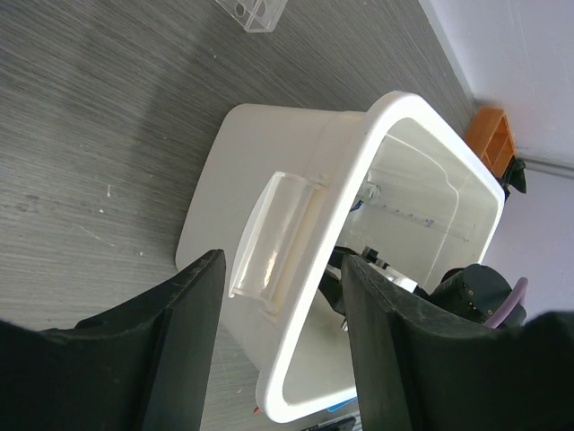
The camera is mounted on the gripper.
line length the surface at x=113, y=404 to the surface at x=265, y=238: 16.4cm
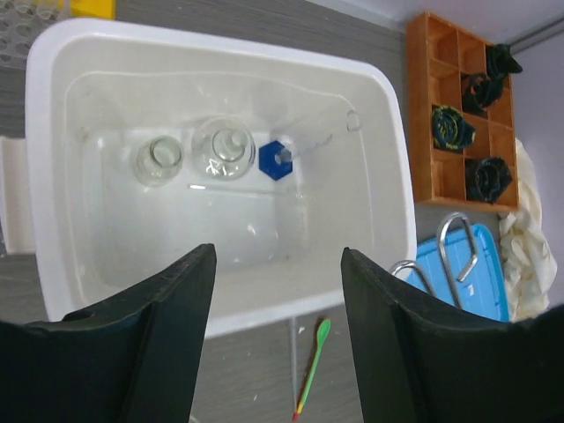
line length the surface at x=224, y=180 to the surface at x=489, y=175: 50.4cm
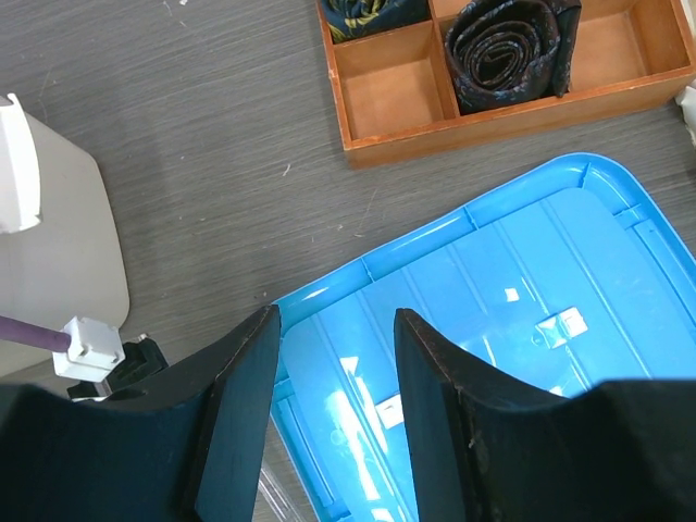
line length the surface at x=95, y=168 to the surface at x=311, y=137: 20.5cm
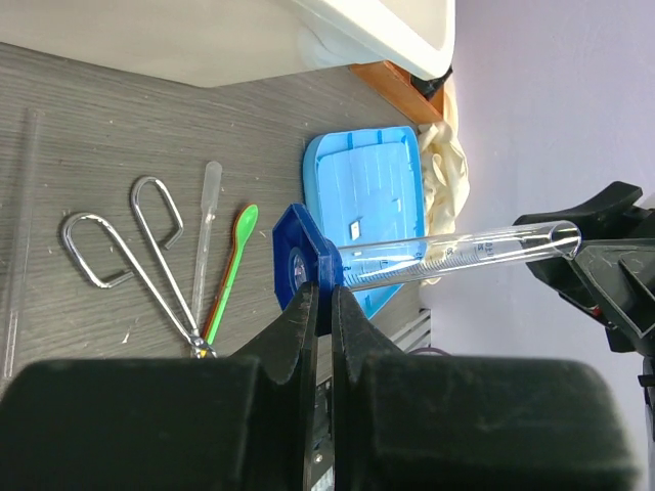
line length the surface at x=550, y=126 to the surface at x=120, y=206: 70.3cm
